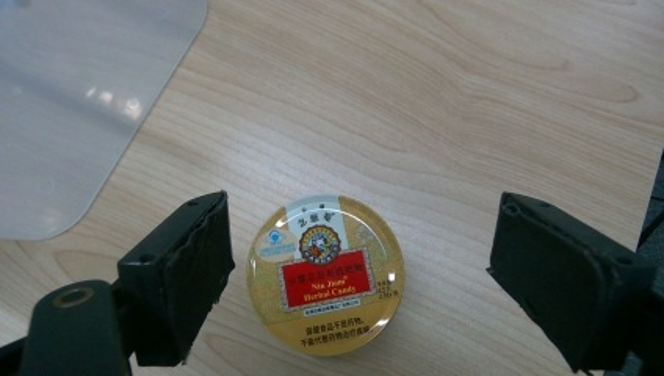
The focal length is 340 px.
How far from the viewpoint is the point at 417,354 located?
163 millimetres

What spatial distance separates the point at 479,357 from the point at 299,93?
0.166 m

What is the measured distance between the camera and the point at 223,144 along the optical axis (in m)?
0.188

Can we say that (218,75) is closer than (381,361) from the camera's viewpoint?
No

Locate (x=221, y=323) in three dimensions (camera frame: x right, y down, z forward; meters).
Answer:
(-0.054, 0.066, 0.166)

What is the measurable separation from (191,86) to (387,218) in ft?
0.439

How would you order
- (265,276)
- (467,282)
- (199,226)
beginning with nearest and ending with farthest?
(199,226) → (265,276) → (467,282)

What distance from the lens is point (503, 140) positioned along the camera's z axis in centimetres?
19.0

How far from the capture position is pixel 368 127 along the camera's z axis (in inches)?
7.52

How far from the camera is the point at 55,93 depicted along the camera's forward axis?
193 millimetres

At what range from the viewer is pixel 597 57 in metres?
0.203

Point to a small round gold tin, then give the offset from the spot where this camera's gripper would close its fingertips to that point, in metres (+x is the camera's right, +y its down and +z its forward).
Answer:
(328,278), offset (-0.010, 0.032, 0.033)

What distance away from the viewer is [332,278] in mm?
145

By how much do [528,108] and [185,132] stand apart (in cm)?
19.5

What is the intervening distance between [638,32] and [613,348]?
0.234 metres

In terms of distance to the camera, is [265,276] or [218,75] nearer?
[265,276]

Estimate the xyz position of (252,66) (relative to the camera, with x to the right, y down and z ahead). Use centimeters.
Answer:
(-4.6, -7.1, 19.9)

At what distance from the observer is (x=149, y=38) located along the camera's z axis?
203mm
